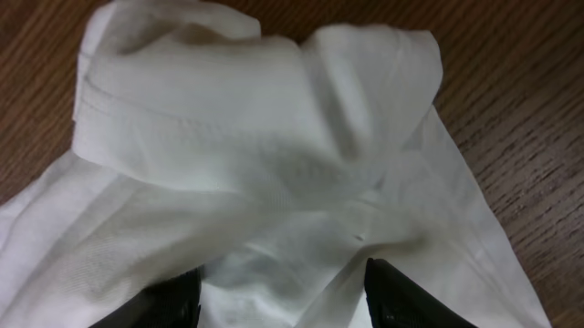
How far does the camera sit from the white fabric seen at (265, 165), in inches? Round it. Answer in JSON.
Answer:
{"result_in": 4}
